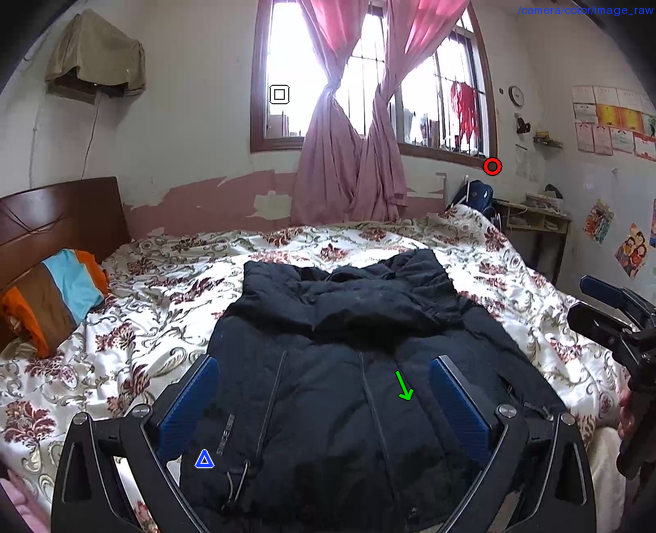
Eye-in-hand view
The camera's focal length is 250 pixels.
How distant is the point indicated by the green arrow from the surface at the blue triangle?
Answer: 24.5 cm
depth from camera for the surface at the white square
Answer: 115.3 cm
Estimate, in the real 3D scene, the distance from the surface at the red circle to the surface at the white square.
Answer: 161.5 cm
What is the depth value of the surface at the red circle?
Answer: 147.6 cm
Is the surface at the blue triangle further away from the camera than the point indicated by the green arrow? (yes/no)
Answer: no
